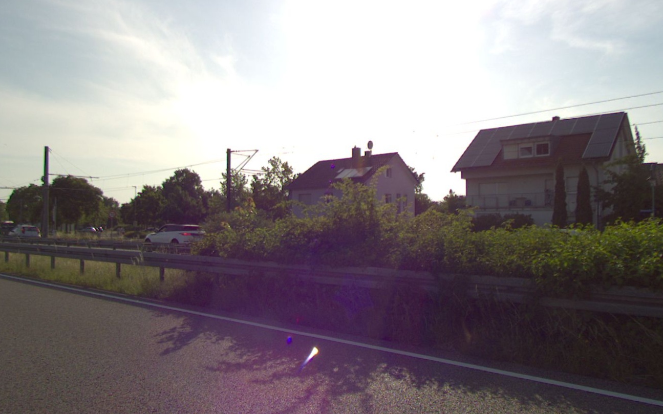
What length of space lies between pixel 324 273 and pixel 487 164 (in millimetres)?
36957

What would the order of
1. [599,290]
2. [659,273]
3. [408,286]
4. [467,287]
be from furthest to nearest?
1. [408,286]
2. [467,287]
3. [599,290]
4. [659,273]

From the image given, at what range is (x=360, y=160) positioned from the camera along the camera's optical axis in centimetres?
5664

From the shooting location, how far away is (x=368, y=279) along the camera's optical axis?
23.7 ft

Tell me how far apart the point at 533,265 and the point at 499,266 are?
391 mm

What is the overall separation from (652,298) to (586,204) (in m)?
30.7

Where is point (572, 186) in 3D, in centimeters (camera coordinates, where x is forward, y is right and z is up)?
(3856, 1784, 152)

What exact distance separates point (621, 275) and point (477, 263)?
1.54m

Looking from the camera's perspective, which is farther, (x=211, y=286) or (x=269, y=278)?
(x=211, y=286)

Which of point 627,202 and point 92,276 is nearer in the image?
point 92,276

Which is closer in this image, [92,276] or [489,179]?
[92,276]

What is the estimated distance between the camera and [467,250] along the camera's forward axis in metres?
6.81

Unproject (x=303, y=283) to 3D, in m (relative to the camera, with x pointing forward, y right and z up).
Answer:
(7.86, -0.43, -1.14)

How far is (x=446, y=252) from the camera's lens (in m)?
6.83

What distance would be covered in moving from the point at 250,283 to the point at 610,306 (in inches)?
216

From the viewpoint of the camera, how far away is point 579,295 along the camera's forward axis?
5.36 metres

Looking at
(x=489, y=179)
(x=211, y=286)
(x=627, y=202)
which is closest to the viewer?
(x=211, y=286)

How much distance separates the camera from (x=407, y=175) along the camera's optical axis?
186ft

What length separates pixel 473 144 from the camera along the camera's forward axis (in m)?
46.3

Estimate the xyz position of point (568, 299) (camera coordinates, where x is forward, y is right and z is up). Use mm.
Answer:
(5551, 2535, -968)

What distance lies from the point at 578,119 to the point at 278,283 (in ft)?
135

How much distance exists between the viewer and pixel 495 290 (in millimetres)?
6045

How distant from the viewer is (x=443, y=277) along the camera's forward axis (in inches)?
255
